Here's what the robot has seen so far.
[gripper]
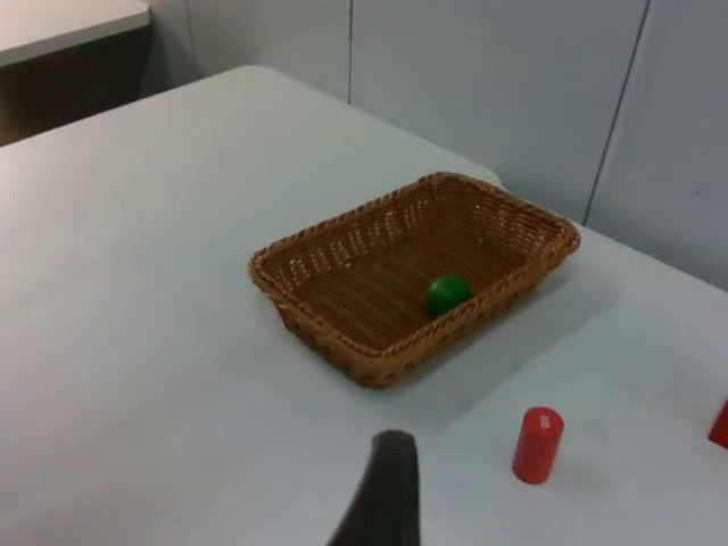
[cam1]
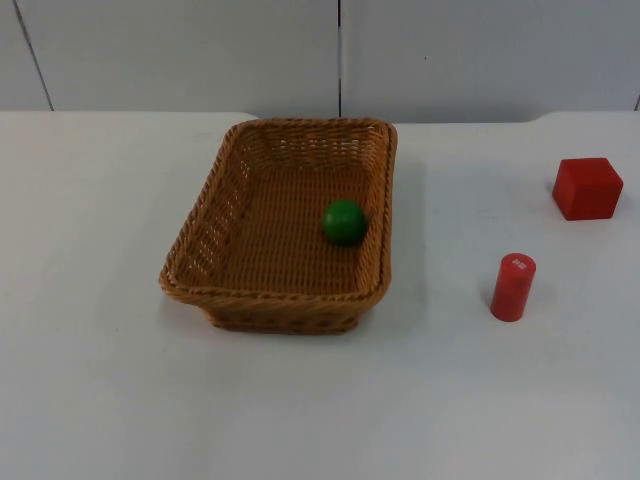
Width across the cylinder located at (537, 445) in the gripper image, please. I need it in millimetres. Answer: 28 mm
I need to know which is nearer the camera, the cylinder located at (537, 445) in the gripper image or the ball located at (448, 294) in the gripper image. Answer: the cylinder
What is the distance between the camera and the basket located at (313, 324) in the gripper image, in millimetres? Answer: 582 mm
